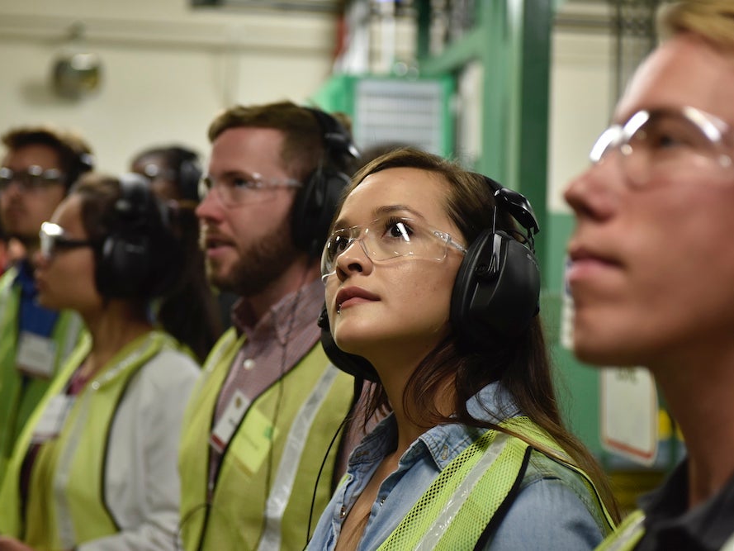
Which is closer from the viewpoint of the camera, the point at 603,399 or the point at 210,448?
the point at 210,448

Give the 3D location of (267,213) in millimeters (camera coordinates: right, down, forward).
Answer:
(-220, -137, 2052)

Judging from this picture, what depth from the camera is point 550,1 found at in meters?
3.02

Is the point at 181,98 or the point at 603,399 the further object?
the point at 181,98

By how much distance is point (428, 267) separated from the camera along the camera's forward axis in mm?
1322

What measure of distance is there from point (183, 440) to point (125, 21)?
24.1ft

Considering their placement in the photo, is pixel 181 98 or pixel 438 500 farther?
pixel 181 98

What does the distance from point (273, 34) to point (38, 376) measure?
6.39 meters

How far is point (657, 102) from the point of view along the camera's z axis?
2.50 feet

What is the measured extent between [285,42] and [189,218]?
256 inches

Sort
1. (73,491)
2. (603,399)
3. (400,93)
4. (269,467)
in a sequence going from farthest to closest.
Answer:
(400,93)
(603,399)
(73,491)
(269,467)

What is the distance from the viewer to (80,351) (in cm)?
272

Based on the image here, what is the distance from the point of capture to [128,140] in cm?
861

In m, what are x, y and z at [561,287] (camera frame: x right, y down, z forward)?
(0.76, 0.05, 3.64)

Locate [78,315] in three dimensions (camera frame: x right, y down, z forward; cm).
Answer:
(-96, 14, 310)

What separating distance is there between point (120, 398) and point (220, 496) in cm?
56

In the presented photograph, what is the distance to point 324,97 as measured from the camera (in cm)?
458

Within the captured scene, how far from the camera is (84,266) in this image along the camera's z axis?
8.23 feet

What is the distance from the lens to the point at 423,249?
1334mm

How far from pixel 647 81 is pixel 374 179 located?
685 mm

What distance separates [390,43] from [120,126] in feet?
11.8

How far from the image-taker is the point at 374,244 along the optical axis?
4.43ft

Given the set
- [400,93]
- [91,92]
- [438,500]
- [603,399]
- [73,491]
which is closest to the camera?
[438,500]
